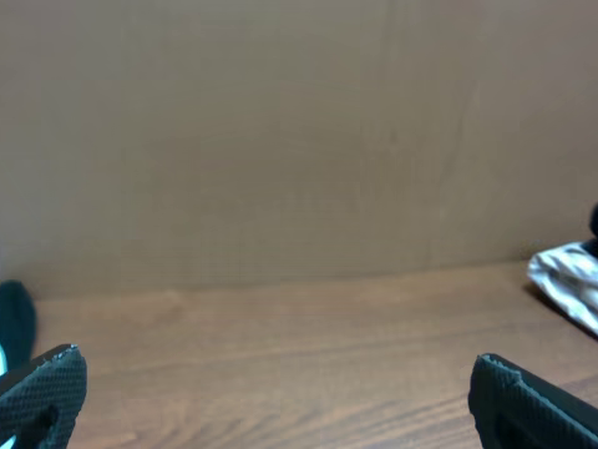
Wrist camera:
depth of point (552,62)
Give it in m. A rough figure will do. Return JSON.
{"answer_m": 0.57}

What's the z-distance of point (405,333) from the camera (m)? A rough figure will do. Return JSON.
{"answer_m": 0.54}

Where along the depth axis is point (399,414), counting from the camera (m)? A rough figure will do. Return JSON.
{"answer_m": 0.42}

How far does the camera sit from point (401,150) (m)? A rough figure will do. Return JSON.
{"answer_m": 0.58}

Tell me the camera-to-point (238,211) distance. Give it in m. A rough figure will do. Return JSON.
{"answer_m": 0.57}

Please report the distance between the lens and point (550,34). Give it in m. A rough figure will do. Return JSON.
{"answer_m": 0.55}

